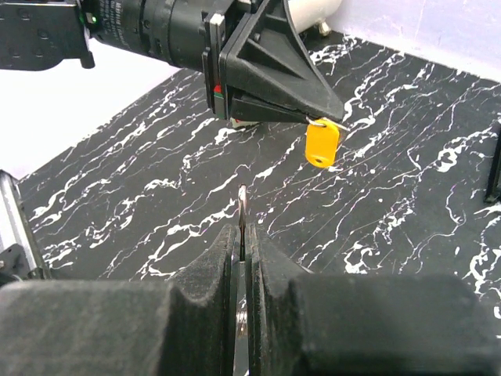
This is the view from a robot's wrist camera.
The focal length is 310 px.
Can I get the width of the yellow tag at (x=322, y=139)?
It measures about 2.2 centimetres.

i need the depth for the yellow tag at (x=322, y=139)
About 20.8 centimetres from the camera.

